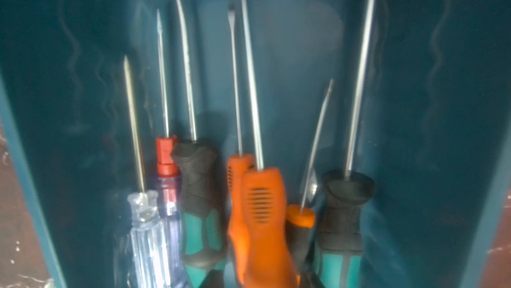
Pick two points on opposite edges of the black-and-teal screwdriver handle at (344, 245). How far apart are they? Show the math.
Actual size ≈ 2.5 cm
Endpoints: (316, 242), (362, 247)
Size in pixels = sqrt((362 - 316)^2 + (247 - 242)^2) = 46 px
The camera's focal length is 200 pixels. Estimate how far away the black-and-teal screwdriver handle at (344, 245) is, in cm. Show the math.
Distance = focal length * actual size / size in pixels = 200 * 2.5 / 46 = 10.9 cm
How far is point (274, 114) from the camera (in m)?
0.124
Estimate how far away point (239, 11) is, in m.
0.110
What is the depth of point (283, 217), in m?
0.105
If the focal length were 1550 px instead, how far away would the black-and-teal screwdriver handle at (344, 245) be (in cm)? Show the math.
Distance = focal length * actual size / size in pixels = 1550 * 2.5 / 46 = 84.2 cm
